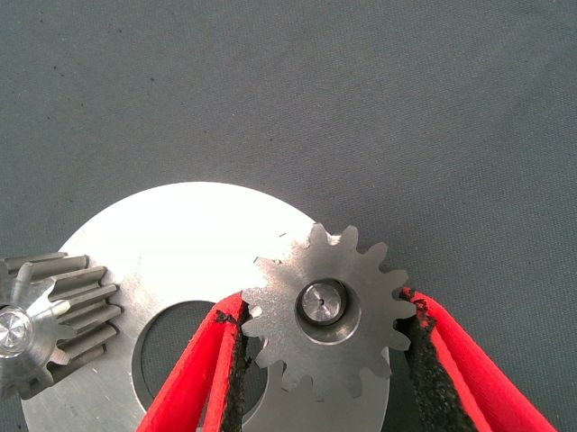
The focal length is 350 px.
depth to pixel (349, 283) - 8 centimetres
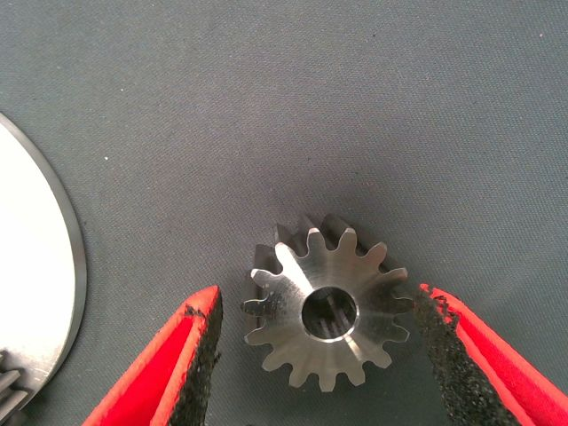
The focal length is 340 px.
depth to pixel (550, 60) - 12 centimetres
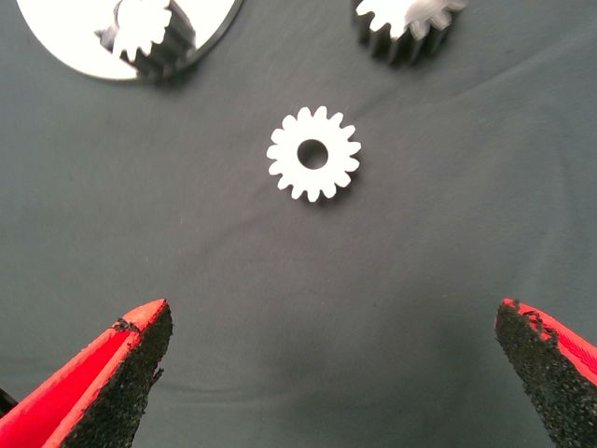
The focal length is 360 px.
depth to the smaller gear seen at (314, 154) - 18 centimetres
